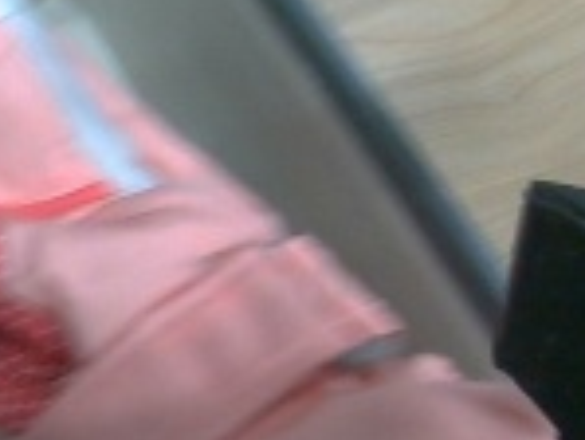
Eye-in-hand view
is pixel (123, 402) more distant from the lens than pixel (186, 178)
No.
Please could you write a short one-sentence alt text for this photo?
A blurry close-up of folded pink material on a grey surface, with wood grain and a black object to the right.
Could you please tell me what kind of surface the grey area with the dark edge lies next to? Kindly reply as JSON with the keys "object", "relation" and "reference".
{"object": "grey area with a dark edge", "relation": "next to", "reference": "light wood-grain surface"}
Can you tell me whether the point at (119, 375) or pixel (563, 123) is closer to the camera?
The point at (119, 375).
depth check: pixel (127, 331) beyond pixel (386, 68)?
No.
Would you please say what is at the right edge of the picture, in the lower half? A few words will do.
A black, straight-edged object
